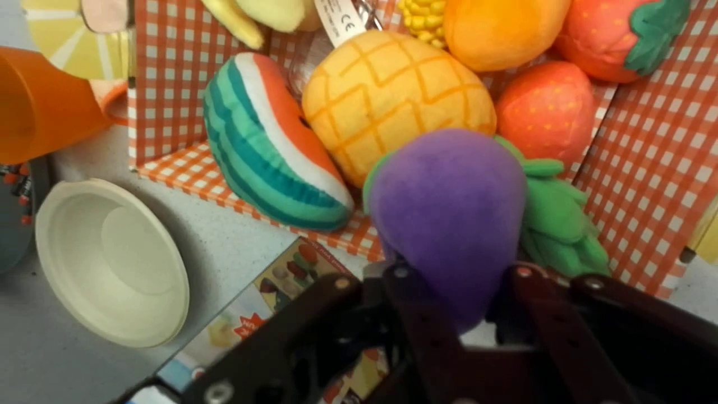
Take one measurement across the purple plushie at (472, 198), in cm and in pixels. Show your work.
Physical span: about 5.2 cm
Edges: (408, 262), (515, 156)
Span in the image = sqrt((515 - 408)^2 + (262 - 156)^2) = 151 px
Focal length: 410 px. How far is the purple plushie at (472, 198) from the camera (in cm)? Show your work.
Depth = focal length * physical span / span in the image = 410 * 5.2 / 151 = 14.1 cm
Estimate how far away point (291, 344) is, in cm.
9.5
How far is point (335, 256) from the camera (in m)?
0.31
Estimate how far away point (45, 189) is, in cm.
36.9
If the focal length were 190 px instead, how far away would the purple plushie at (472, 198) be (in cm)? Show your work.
Depth = focal length * physical span / span in the image = 190 * 5.2 / 151 = 6.5 cm
